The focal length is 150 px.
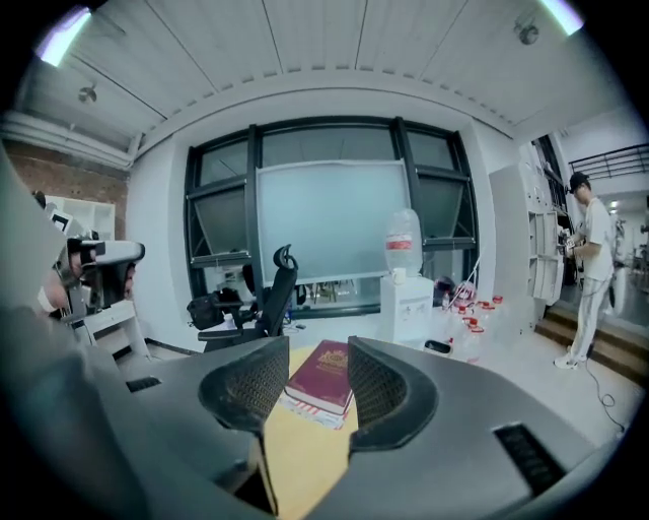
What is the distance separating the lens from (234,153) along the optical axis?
61.30 inches

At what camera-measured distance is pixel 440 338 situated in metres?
1.14

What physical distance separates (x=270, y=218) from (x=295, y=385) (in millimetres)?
1501

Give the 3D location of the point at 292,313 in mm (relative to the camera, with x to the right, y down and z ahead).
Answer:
(-319, 557, 1612)

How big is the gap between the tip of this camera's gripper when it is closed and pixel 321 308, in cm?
165.0

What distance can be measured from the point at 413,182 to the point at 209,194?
225.7 cm

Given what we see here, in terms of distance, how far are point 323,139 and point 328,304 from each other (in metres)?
1.91

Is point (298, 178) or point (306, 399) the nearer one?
point (306, 399)

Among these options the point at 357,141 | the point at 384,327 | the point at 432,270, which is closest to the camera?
the point at 384,327

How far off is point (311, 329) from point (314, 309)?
1.156 ft

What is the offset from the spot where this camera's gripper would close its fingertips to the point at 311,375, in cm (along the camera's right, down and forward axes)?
(-2.0, 24.7, 24.9)

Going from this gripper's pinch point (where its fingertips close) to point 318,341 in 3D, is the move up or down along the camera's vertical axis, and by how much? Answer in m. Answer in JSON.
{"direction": "down", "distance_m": 0.598}

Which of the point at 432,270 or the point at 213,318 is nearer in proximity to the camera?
the point at 213,318

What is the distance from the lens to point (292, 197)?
150.7 cm

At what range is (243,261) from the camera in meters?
1.50

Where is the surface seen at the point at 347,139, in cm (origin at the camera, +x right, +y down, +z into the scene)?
(29.3, -141.6, 150.2)

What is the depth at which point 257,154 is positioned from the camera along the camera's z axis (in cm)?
144.2

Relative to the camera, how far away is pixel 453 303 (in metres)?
1.31

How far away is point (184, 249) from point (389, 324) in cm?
224.0

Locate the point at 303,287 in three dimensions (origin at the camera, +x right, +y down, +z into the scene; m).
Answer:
(-0.207, 0.293, 1.720)

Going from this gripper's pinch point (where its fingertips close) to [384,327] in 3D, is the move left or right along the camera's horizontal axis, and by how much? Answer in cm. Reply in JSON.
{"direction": "right", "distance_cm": 49.9}

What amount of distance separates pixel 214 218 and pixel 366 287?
1.99 m

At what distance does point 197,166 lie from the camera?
152.8 cm

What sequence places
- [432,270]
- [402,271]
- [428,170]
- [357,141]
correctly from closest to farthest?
[402,271]
[428,170]
[357,141]
[432,270]

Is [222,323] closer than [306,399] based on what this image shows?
No

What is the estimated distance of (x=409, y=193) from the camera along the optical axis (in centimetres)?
142.6

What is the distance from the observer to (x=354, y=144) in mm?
1509
